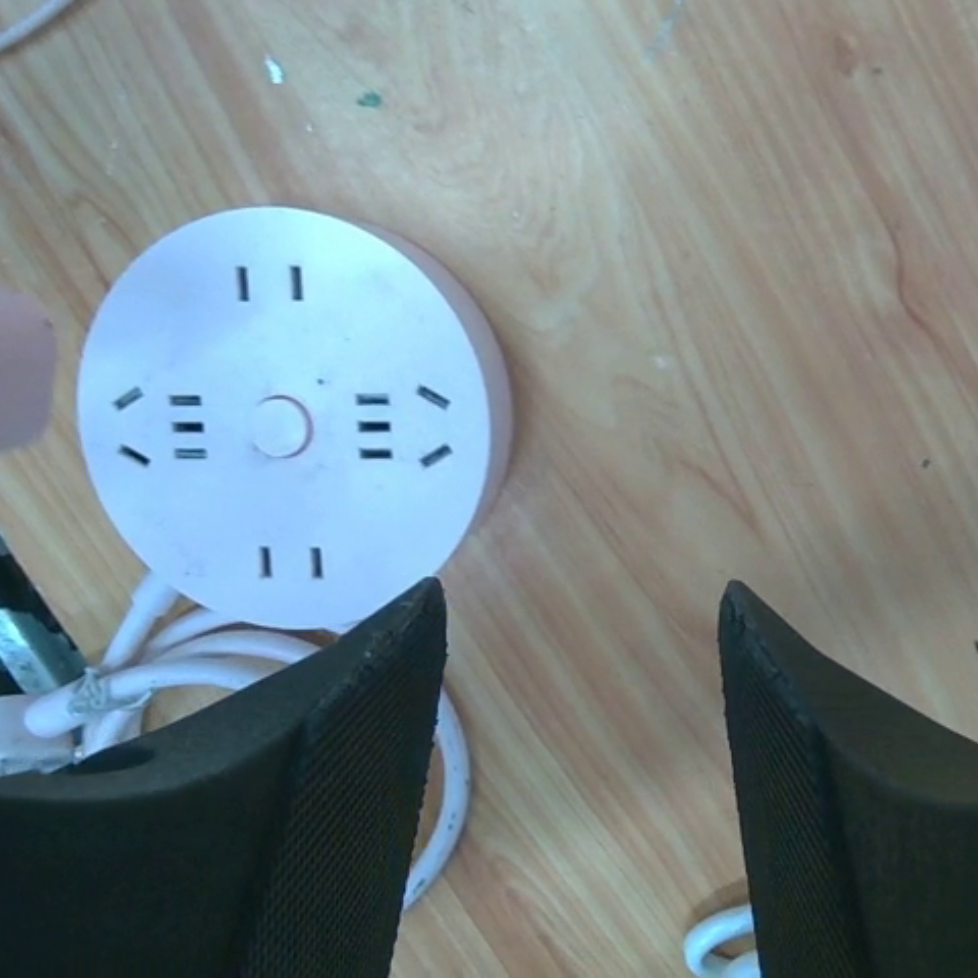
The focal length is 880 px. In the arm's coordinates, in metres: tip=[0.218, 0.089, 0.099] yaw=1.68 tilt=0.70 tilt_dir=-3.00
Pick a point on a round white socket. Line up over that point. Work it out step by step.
Round white socket: at (296, 386)
Going straight down, the gripper lands at: (601, 504)
Gap right in the image ≈ -0.070 m
Gap up in the image ≈ 0.033 m
Image right, in the arm's axes = (cos(yaw), sin(yaw)) = (cos(1.68), sin(1.68)) = (-0.109, 0.994)
Image up, in the arm's axes = (-sin(yaw), cos(yaw)) = (-0.994, -0.109)
Move = gap right × image right + gap up × image up = -0.070 × (-0.109, 0.994) + 0.033 × (-0.994, -0.109) = (-0.025, -0.073) m
New position = tip + move = (0.218, 0.089) + (-0.025, -0.073) = (0.193, 0.016) m
Distance to move = √((-0.025)² + (-0.073)²) = 0.077 m
Lined up already (within 0.02 m)? 0.077 ≥ 0.02, so no
